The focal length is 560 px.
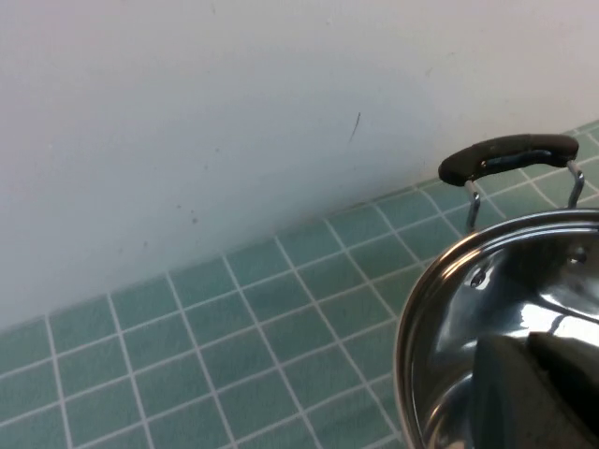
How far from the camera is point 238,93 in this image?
1.412 ft

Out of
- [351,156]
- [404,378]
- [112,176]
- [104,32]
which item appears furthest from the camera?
[351,156]

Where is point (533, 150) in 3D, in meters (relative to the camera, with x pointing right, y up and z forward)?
(0.137, 0.048, 0.330)

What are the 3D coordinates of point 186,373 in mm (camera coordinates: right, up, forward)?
(-83, -108, 431)

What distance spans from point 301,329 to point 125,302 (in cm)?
15.6

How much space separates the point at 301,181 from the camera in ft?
1.692

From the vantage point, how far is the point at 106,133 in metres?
0.403

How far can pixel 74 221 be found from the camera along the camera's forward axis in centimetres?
43.6

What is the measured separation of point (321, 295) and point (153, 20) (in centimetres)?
25.0

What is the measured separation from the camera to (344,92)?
473 millimetres

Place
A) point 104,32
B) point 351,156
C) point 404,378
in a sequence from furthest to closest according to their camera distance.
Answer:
point 351,156
point 104,32
point 404,378

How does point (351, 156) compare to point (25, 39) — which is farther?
point (351, 156)

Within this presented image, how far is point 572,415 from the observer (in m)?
0.081

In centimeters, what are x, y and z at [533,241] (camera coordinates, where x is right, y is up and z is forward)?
(14.3, -0.6, 34.3)

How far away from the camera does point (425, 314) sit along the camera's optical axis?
0.326m

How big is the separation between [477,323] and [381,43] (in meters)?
0.236

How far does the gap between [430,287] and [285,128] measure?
0.204 meters

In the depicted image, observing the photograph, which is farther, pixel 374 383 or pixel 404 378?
pixel 374 383

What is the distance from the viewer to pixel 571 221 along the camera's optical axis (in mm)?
340

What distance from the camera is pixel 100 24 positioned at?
1.162 ft

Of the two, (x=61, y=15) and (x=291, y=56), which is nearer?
(x=61, y=15)

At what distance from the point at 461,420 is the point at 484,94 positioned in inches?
12.74

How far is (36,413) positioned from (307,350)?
0.203 m
